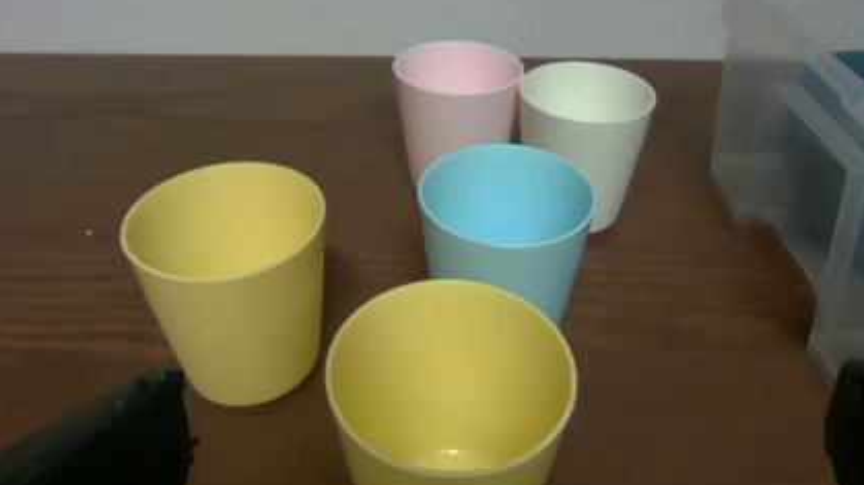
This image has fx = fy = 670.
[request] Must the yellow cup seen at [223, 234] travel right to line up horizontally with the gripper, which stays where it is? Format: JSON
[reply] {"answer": true}
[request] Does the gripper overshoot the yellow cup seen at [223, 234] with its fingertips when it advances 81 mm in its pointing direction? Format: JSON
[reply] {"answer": false}
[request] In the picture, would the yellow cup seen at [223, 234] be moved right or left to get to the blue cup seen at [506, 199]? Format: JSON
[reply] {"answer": "right"}
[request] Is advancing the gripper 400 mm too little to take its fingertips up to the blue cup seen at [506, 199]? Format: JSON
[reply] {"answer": false}
